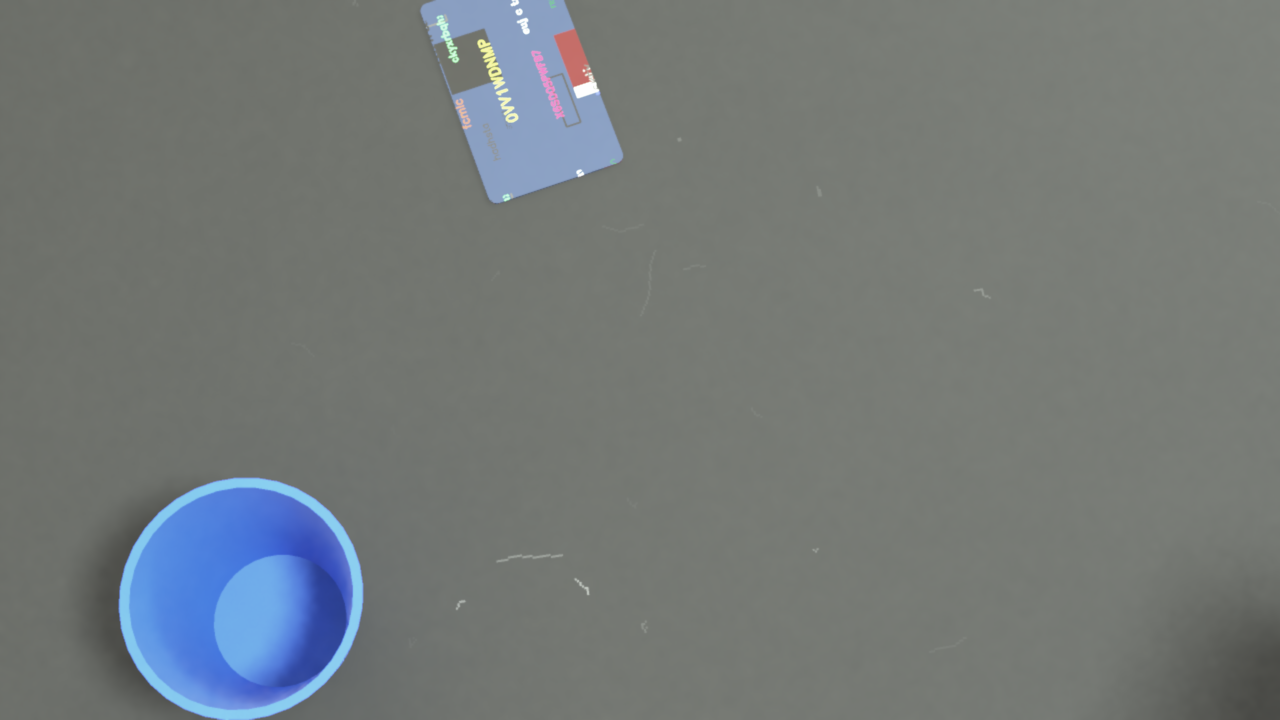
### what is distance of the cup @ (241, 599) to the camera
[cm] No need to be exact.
64 cm.

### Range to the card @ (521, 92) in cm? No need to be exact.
69 cm.

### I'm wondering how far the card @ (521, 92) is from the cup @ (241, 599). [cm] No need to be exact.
22 cm.

